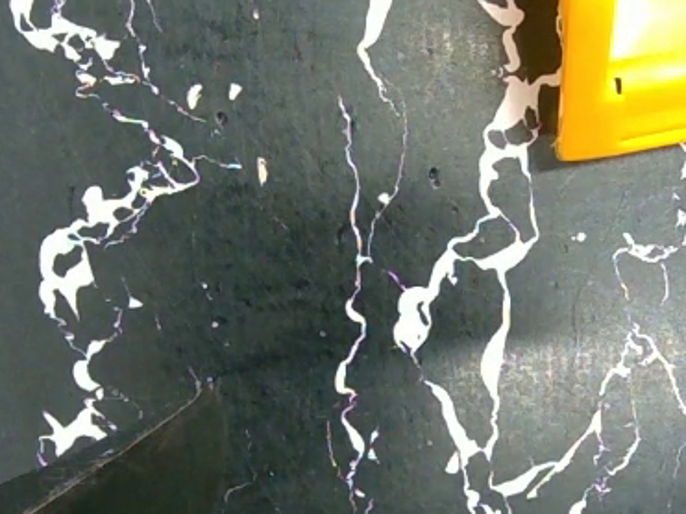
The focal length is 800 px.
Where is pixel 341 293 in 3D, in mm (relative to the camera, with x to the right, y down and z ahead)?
(0, 11, 250)

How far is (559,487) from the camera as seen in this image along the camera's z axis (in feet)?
0.823

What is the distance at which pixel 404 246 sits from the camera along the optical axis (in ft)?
0.808

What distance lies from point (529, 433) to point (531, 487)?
19mm

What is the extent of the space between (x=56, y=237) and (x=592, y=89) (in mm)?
163

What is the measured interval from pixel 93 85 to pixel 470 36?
0.363 feet

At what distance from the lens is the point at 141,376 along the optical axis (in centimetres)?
25.9

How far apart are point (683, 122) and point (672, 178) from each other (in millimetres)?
39

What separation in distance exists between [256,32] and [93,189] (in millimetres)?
67

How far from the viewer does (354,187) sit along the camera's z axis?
246 millimetres

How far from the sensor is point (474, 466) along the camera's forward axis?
9.95 inches

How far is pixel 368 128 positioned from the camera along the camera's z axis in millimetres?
243

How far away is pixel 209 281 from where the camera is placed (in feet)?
0.831

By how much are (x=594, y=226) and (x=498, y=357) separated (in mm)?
51

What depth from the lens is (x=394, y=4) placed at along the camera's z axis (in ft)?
0.781

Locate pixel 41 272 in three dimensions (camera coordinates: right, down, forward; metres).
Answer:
(-0.089, 0.005, 0.258)

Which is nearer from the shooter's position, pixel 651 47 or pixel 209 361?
pixel 651 47

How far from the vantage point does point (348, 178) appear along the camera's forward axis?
0.245 meters

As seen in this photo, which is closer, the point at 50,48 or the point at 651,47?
the point at 651,47

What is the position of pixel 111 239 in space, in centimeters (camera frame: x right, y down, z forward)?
(-6.8, -0.5, 25.5)
